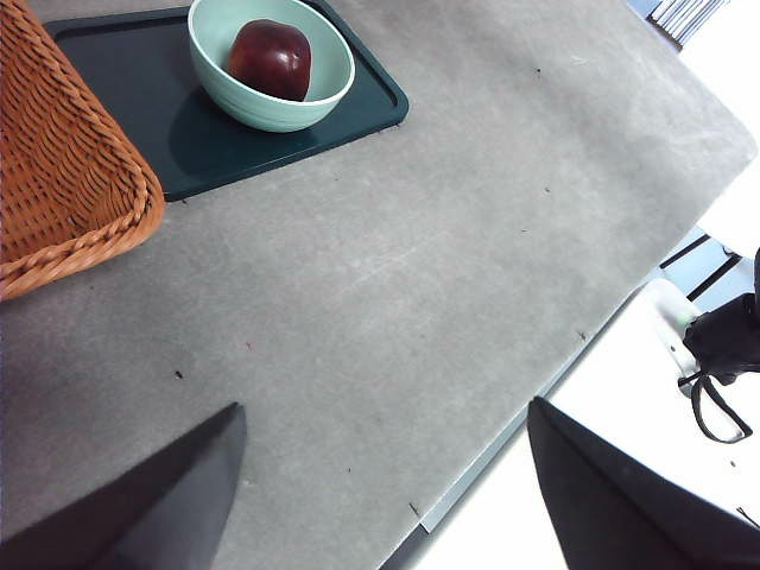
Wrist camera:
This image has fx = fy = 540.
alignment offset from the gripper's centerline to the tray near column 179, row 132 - 150 mm left, 38 mm up
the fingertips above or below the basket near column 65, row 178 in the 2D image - Below
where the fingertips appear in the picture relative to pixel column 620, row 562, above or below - Above
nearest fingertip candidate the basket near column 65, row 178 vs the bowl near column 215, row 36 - The basket
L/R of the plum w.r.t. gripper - Left
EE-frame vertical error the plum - 88 mm up
